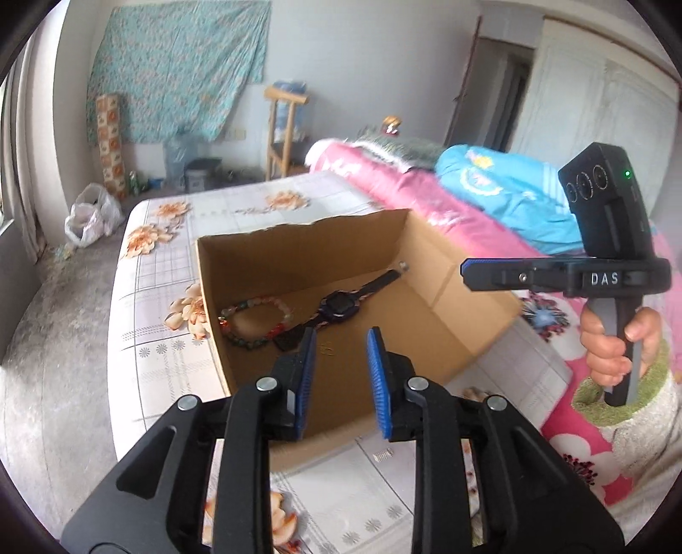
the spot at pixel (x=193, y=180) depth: 140.5 centimetres
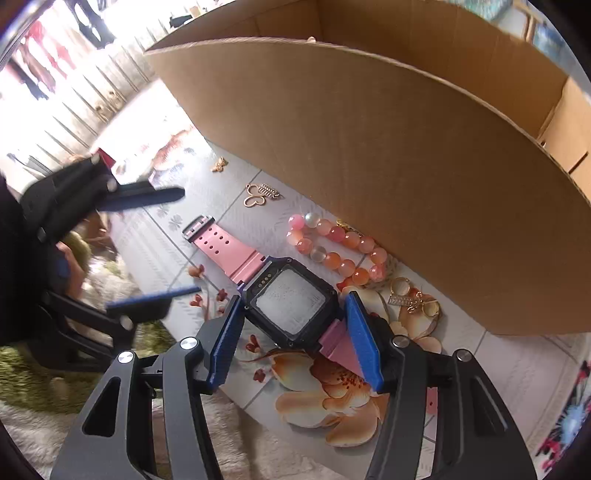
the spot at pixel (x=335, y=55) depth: 4.5 centimetres
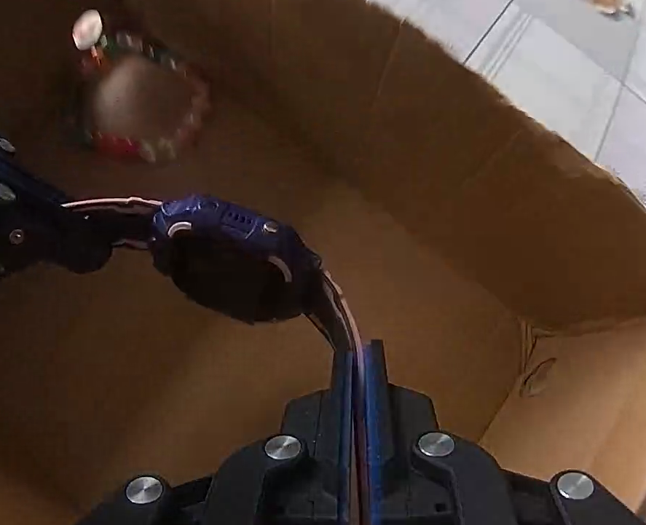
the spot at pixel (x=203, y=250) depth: 13.9 centimetres
